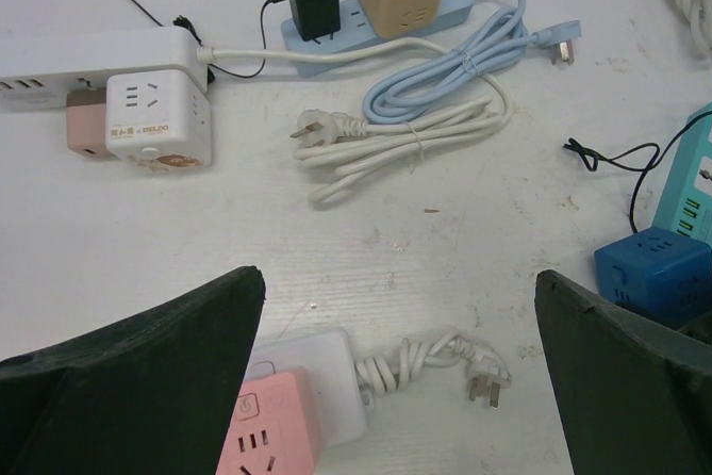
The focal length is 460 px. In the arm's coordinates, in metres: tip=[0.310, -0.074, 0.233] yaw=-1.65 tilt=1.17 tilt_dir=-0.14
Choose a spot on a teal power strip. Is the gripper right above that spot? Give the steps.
Teal power strip: pixel (696, 206)
Spot straight below the gripper: (368, 324)
Gap right in the image ≈ 0.274 m
Gap up in the image ≈ 0.101 m
Image right, in the arm's axes = (cos(yaw), sin(yaw)) = (cos(-1.65), sin(-1.65)) = (-0.079, -0.997)
Image up, in the arm's axes = (-sin(yaw), cos(yaw)) = (0.997, -0.079)
Move = gap right × image right + gap up × image up = 0.274 × (-0.079, -0.997) + 0.101 × (0.997, -0.079) = (0.079, -0.281) m
Goal = tip + move = (0.310, -0.074) + (0.079, -0.281) = (0.389, -0.355) m
Distance to move = √(0.079² + (-0.281)²) = 0.292 m
Lined up (within 0.02 m)? 0.292 ≥ 0.02, so no
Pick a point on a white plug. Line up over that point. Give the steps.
White plug: pixel (158, 104)
Spot straight below the gripper: (368, 324)
Gap right in the image ≈ -0.157 m
Gap up in the image ≈ 0.143 m
Image right, in the arm's axes = (cos(yaw), sin(yaw)) = (cos(-1.65), sin(-1.65)) = (-0.079, -0.997)
Image up, in the arm's axes = (-sin(yaw), cos(yaw)) = (0.997, -0.079)
Move = gap right × image right + gap up × image up = -0.157 × (-0.079, -0.997) + 0.143 × (0.997, -0.079) = (0.155, 0.145) m
Goal = tip + move = (0.310, -0.074) + (0.155, 0.145) = (0.465, 0.071) m
Distance to move = √(0.155² + 0.145²) = 0.212 m
Lined up already (within 0.02 m)? 0.212 ≥ 0.02, so no
